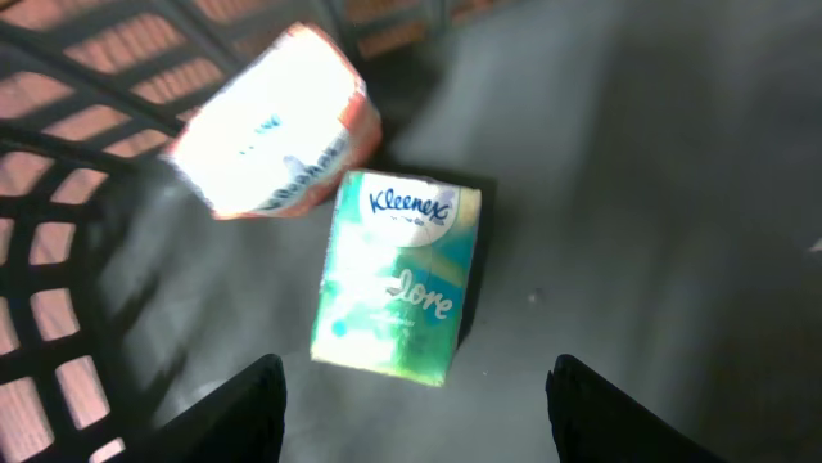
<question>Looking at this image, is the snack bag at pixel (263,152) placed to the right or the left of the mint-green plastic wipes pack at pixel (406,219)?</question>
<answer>left</answer>
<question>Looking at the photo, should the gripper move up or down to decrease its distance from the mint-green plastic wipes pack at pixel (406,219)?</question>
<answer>up</answer>
